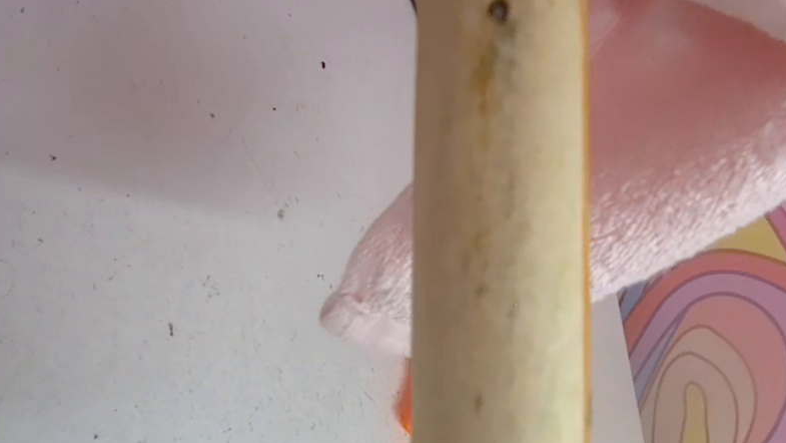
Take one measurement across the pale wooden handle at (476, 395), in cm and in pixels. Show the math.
Real size ≈ 2.2 cm
Endpoints: (414, 395), (587, 395)
Apparent size = 587 - 414 = 173 px
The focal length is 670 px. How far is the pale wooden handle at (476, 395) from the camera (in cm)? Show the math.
Distance from the camera = focal length * real size / apparent size = 670 * 2.2 / 173 = 8.5 cm
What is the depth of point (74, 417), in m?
0.197
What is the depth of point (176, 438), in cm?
22.5
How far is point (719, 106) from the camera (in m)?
0.149
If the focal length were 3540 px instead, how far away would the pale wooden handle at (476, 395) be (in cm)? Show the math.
Distance from the camera = focal length * real size / apparent size = 3540 * 2.2 / 173 = 45.0 cm
